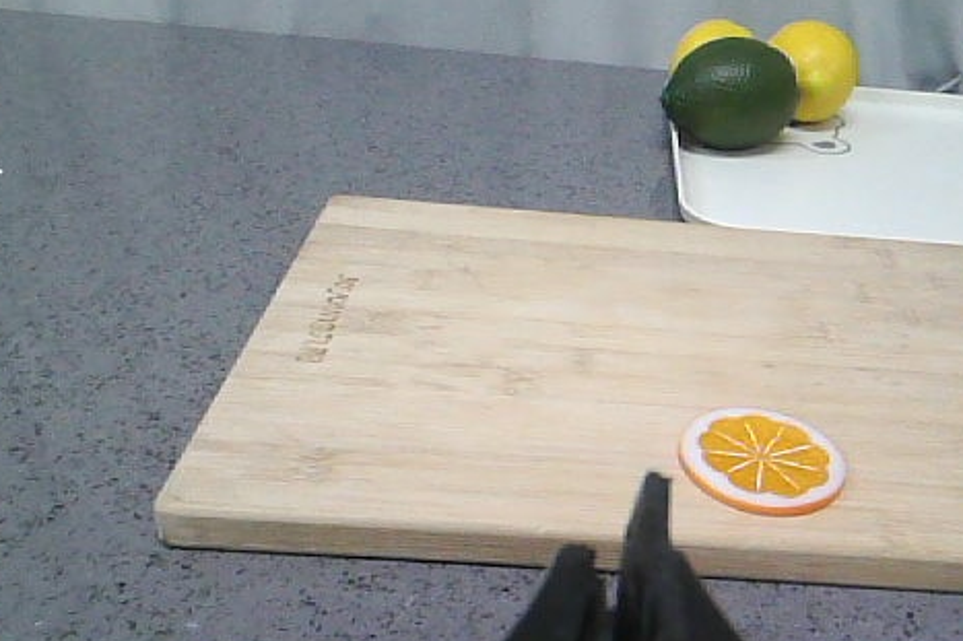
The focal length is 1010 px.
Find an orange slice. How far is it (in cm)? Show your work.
Location: (764, 462)
Edge pixels: (682, 441), (844, 482)
Span in pixels = sqrt((844 - 682)^2 + (482 - 441)^2) = 167 px
Real span ≈ 5.7 cm
Depth = focal length * real span / span in pixels = 1010 * 5.7 / 167 = 34.5 cm
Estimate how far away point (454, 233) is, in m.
0.486
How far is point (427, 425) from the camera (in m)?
0.358
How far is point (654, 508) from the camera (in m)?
0.130
